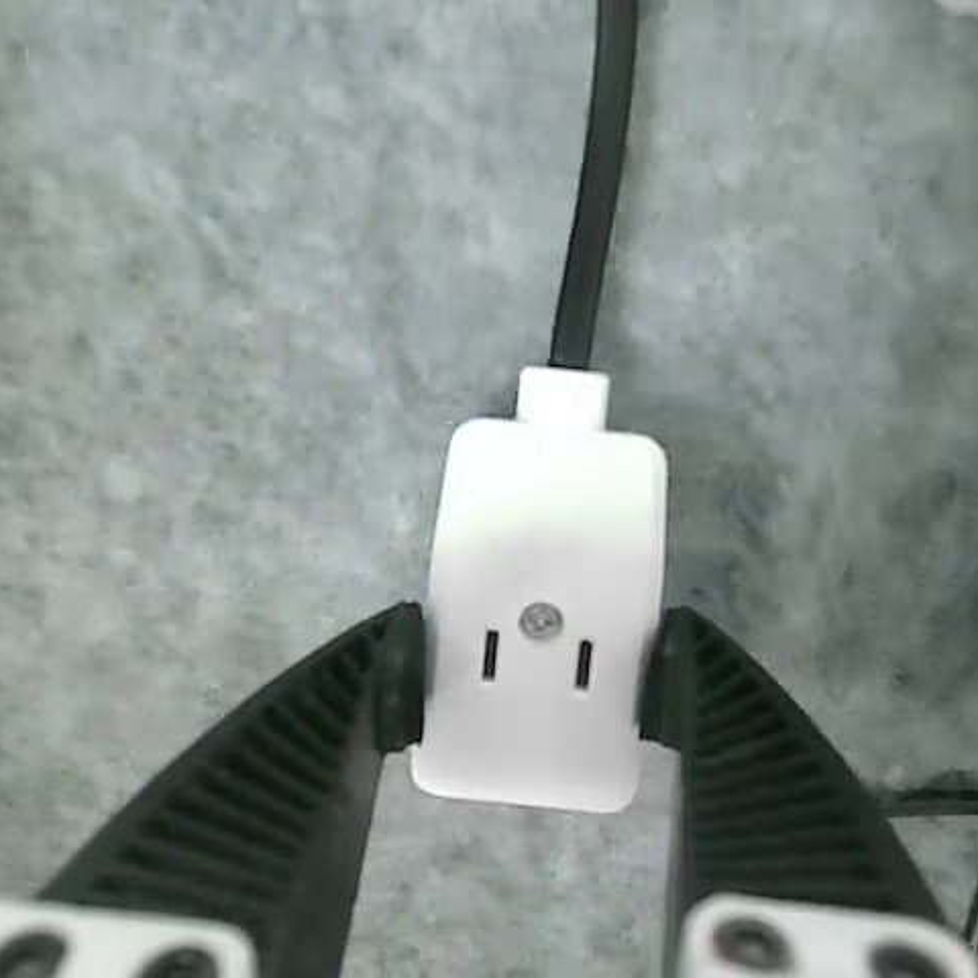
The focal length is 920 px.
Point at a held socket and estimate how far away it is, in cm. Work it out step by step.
Position in the image: (551, 522)
Endpoints: (522, 805), (567, 370)
Span in the image = √((567 - 522)² + (805 - 370)²) = 437 px
True span ≈ 5.7 cm
Depth = focal length × true span / span in the image = 920 × 5.7 / 437 = 12.0 cm
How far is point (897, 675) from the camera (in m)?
0.137
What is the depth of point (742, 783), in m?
0.094
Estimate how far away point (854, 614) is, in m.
0.135
